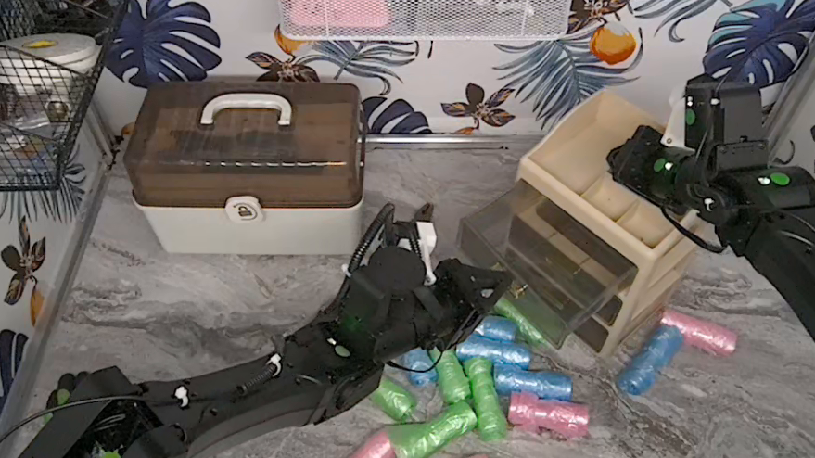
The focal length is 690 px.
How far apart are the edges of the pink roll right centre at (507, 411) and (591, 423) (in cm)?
10.8
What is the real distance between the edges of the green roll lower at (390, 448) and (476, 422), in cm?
11.6
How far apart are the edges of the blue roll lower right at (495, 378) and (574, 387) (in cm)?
10.5
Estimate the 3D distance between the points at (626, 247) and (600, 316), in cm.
15.8
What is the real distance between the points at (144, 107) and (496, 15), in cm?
51.3
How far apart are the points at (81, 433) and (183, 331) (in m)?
0.549
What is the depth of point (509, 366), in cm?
93.2
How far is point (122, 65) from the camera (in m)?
1.165
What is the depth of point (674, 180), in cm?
71.1
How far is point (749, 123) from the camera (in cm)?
62.5
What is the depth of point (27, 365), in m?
1.020
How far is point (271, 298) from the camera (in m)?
1.039
